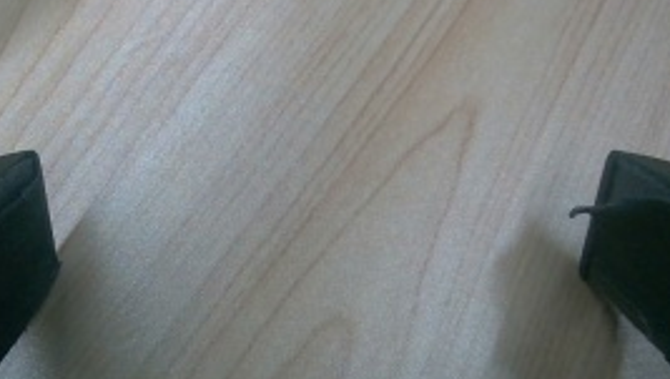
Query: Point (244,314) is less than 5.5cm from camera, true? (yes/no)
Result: no
